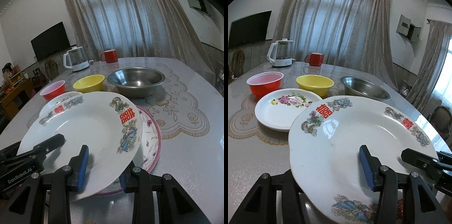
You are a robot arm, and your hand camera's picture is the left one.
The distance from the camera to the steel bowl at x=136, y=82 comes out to 36.2 centimeters.
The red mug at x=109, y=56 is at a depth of 66.9 centimeters.
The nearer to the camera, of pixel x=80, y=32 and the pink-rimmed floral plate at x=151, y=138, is the pink-rimmed floral plate at x=151, y=138.
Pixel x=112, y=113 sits 16.2 centimeters from the camera.
